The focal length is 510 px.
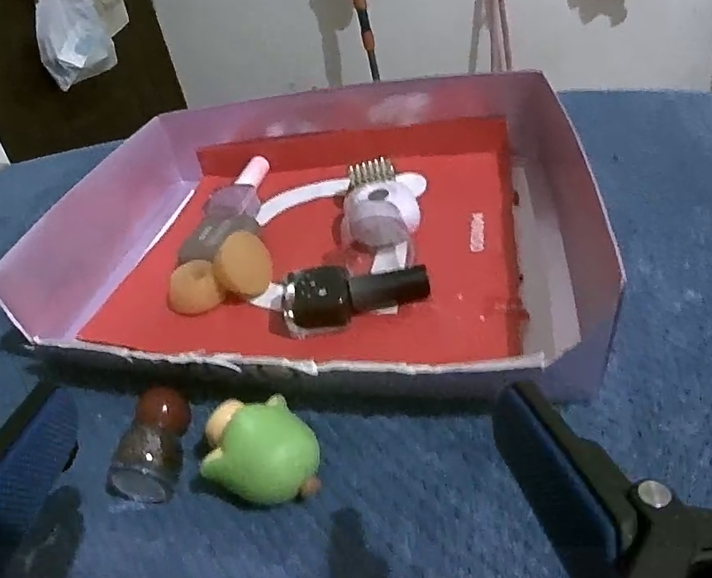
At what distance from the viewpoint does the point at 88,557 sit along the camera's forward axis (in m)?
0.178

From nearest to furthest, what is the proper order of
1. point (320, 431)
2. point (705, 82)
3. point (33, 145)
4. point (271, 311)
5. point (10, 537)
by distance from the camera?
1. point (10, 537)
2. point (320, 431)
3. point (271, 311)
4. point (33, 145)
5. point (705, 82)

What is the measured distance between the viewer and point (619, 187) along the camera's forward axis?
31.4 centimetres

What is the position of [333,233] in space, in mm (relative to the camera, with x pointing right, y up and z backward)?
(-15, 36, -331)

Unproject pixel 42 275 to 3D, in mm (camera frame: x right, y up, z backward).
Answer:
(-198, 5, -278)

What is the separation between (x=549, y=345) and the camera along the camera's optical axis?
22.7 centimetres

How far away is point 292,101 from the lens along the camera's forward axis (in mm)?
365

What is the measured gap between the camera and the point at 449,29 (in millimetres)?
1322

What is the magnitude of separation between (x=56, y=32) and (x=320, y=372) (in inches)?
44.95

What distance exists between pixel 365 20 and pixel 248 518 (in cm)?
130.2

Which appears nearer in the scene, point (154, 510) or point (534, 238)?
point (154, 510)

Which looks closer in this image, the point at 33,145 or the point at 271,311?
the point at 271,311

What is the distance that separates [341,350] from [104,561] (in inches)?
5.99

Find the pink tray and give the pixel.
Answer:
[599,263]

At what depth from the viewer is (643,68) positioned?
4.169 ft

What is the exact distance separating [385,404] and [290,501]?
0.195 ft

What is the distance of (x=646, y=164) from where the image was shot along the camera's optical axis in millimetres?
330

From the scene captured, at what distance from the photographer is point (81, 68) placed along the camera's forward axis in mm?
953
